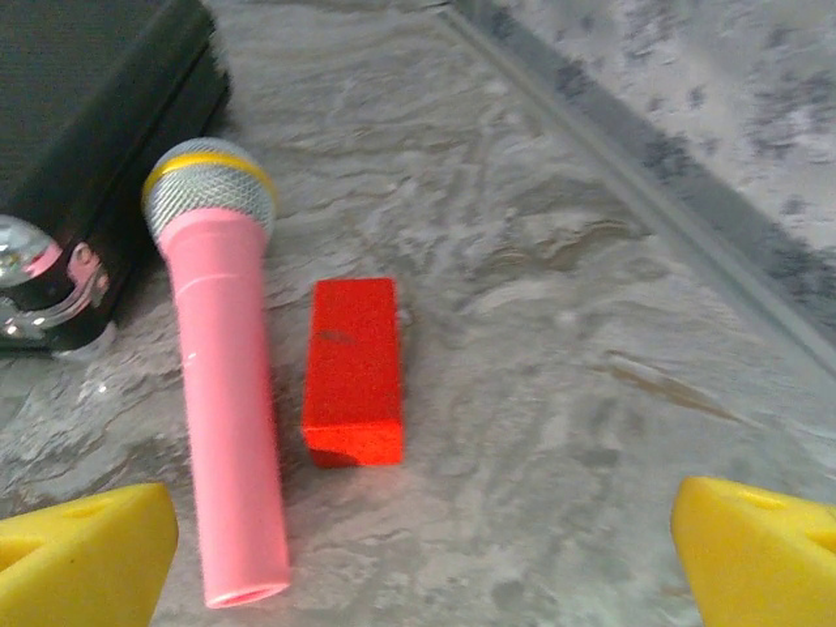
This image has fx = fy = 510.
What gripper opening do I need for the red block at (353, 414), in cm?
approximately 2.9 cm

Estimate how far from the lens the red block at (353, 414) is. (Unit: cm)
approximately 15.3 cm

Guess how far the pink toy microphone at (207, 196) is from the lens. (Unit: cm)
approximately 19.0 cm

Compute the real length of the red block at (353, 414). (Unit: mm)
approximately 64 mm

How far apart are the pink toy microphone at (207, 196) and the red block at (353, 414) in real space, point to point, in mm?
approximately 102 mm

